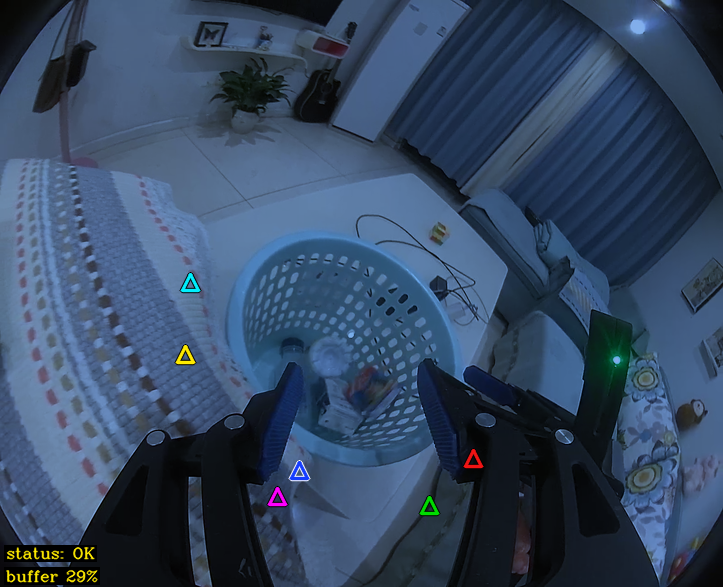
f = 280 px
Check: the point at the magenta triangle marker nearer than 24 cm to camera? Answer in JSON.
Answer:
{"result": true}
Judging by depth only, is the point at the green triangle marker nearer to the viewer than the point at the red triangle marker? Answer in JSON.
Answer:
{"result": false}
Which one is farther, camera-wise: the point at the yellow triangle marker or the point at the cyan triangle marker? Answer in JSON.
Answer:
{"result": "point at the cyan triangle marker"}
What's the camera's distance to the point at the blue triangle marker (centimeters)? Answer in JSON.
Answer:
{"result_cm": 13.6}
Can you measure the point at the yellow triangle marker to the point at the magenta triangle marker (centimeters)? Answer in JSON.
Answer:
{"result_cm": 8.1}
